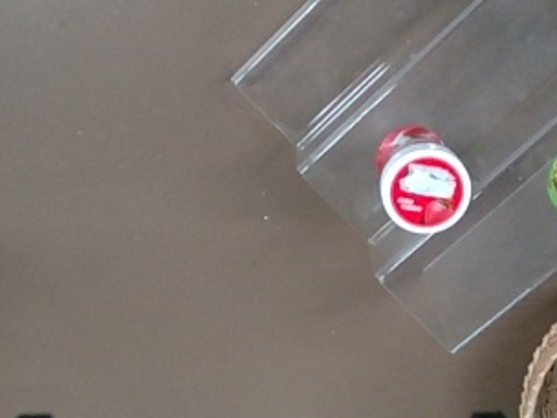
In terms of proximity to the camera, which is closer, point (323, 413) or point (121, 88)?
point (121, 88)

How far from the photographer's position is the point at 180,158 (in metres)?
0.614

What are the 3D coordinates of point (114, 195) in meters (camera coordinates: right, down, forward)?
(-0.139, -0.012, 0.628)

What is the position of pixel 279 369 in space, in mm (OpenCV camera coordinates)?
(1, 145, 669)

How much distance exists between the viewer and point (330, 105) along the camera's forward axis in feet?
1.923

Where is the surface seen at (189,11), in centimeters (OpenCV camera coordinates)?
(-7.1, -15.7, 57.4)

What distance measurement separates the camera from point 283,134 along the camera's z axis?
0.603 meters

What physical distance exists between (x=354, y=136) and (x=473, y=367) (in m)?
0.247

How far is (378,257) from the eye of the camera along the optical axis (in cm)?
61.4

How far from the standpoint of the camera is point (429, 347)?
0.653 metres

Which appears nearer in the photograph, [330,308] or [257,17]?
[257,17]

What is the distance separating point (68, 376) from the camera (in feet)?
2.256

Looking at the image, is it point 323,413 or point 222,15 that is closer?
point 222,15

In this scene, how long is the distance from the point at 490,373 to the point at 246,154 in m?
0.296

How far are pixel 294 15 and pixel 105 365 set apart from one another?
359 mm

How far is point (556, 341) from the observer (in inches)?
23.71

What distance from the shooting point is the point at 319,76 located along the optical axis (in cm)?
58.4

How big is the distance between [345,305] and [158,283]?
0.166 metres

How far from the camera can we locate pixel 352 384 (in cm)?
66.9

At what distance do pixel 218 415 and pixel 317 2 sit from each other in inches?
15.15

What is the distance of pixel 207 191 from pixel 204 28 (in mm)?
137
